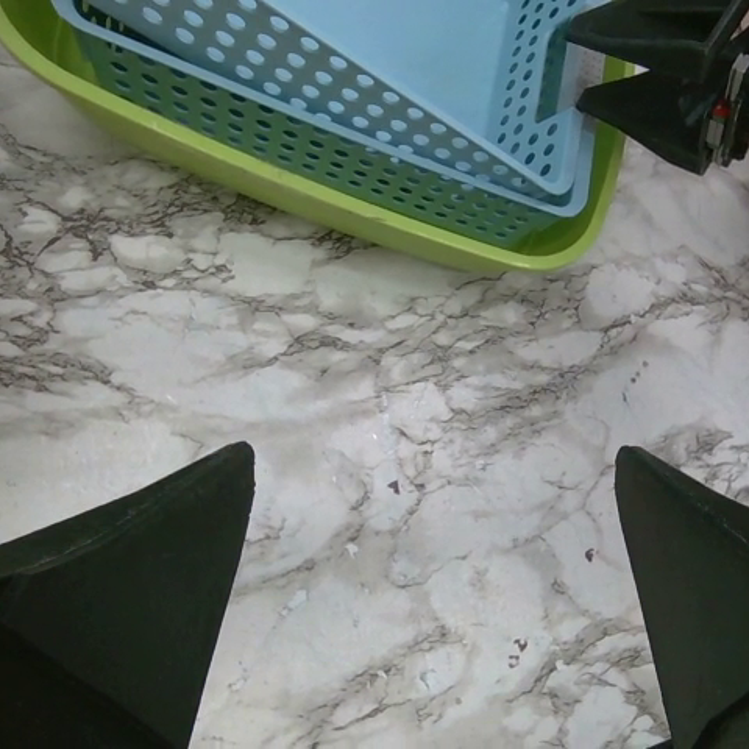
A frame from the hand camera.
With respect to the green container at pixel (27, 27), is the blue basket at pixel (364, 167) on the right or the left as seen in the photo? Answer: right
To get the green container at pixel (27, 27) to the blue basket at pixel (364, 167), which way does it have to go in the frame: down or up? Answer: down
Can you tell me whether moving the gripper 13 inches forward would leave its fingertips short of the blue basket at pixel (364, 167)? (yes/no) Answer: no
Would the fingertips undershoot the level of the green container at pixel (27, 27) were the gripper moved 4.1 inches forward along its axis? (yes/no) Answer: yes
